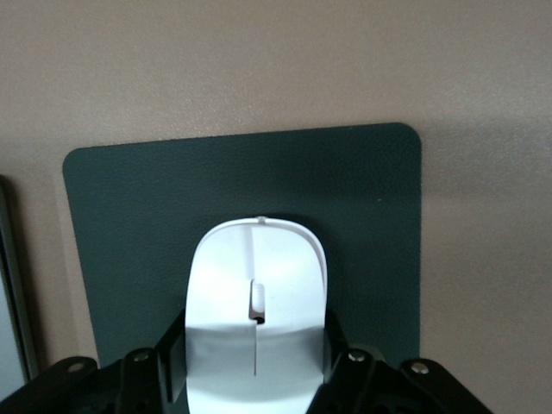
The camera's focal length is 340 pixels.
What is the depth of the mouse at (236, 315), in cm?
13.5
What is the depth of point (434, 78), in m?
0.136
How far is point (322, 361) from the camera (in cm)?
13.5
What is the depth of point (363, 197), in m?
0.146
